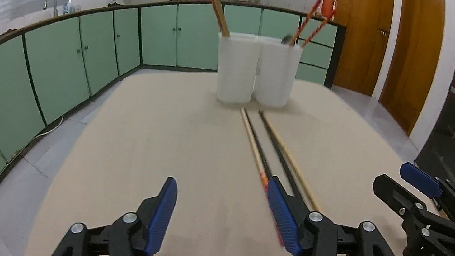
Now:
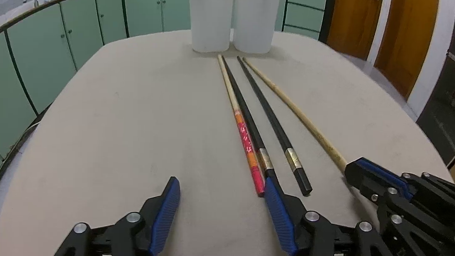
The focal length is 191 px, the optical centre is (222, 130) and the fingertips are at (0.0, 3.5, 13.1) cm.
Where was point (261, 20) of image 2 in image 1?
[282, 77]
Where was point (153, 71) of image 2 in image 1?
[182, 120]
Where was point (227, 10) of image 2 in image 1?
[253, 65]
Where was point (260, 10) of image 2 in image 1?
[282, 67]
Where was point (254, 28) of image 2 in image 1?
[275, 84]
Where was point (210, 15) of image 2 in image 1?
[237, 70]
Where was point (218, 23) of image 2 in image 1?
[243, 77]
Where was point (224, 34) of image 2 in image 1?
[248, 87]
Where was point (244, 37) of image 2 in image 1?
[265, 91]
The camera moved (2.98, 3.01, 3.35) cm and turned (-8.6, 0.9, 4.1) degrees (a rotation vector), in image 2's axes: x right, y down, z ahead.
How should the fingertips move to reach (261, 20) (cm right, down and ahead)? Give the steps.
Match in image 1: (282, 77)
Lens distortion: too large to triangulate
Depth by eye ≈ 26.7 cm
Right of the camera ≈ 6.4 cm
Down from the camera ≈ -17.7 cm
Offset = (right, down, depth) - fingertips = (6.4, -17.7, 26.7) - (0.0, 3.5, 13.1) = (6.4, -21.2, 13.6) cm
Between the fingers? no
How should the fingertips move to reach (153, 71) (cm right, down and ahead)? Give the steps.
Match in image 1: (182, 120)
Lens distortion: too large to triangulate
Depth by eye ≈ 25.2 cm
Right of the camera ≈ -9.8 cm
Down from the camera ≈ -8.4 cm
Offset = (right, down, depth) - fingertips = (-9.8, -8.4, 25.2) - (0.0, 3.5, 13.1) = (-9.8, -11.9, 12.1) cm
Between the fingers? no
